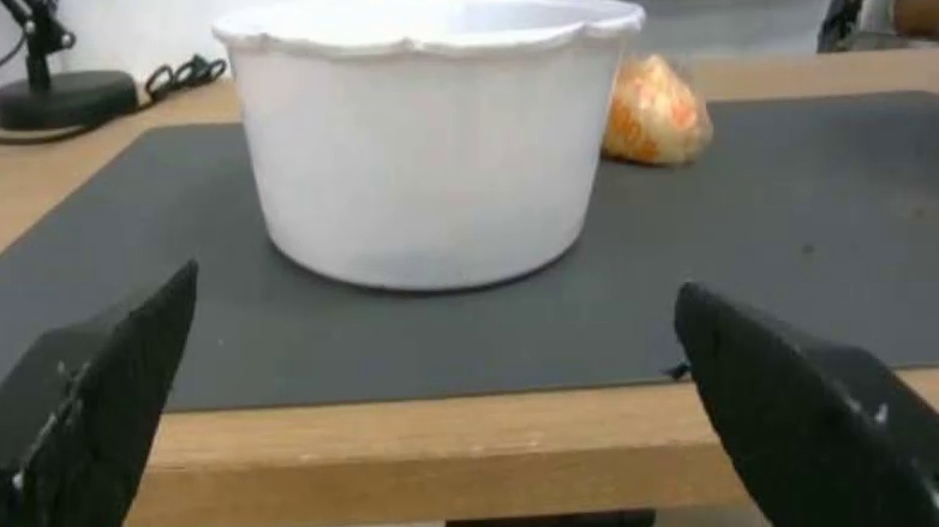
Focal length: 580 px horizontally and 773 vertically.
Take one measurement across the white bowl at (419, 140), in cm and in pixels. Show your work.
True size ~ 18.0 cm
Edges: (247, 140), (599, 140)
Apparent size = 599 - 247 = 352 px
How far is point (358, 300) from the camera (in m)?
0.293
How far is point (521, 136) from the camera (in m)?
0.270
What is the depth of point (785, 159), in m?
0.429
